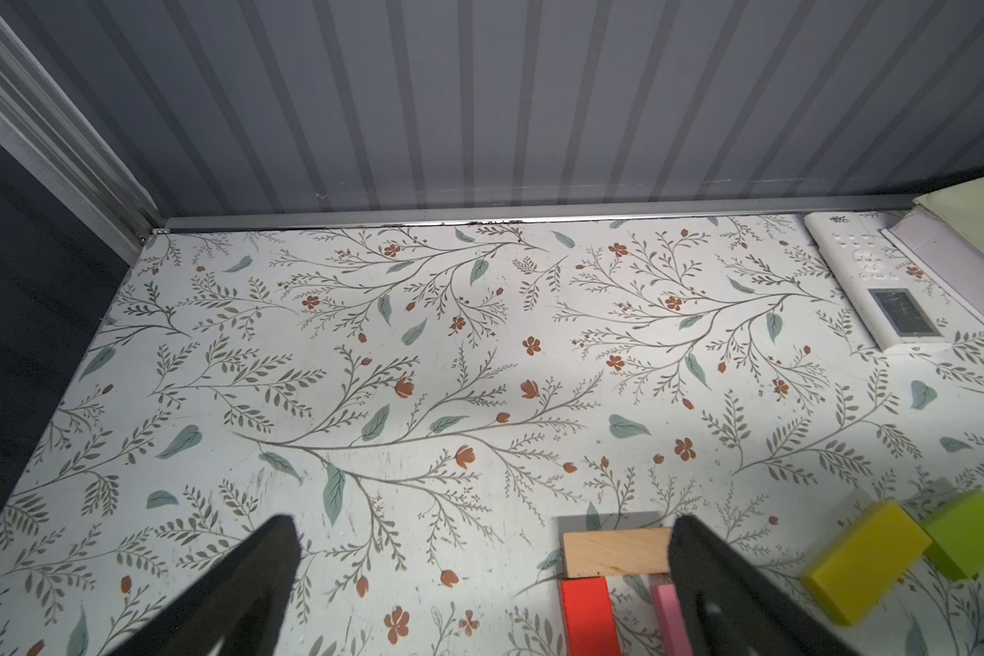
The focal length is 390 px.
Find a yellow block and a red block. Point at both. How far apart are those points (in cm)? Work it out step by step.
Yellow block: pixel (879, 547), depth ≈ 26.0 cm
Red block: pixel (588, 609), depth ≈ 24.0 cm
Difference across the image ≈ 20.0 cm
Depth difference = 26.0 - 24.0 = 2.0 cm
Straight-line distance = √(difference across the image² + depth difference²) = √(20.0² + 2.0²) = 20.1 cm
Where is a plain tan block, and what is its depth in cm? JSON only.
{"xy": [600, 554], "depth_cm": 25.6}
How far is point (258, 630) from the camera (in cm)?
8.1
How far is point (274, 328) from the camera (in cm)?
36.0
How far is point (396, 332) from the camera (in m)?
0.358
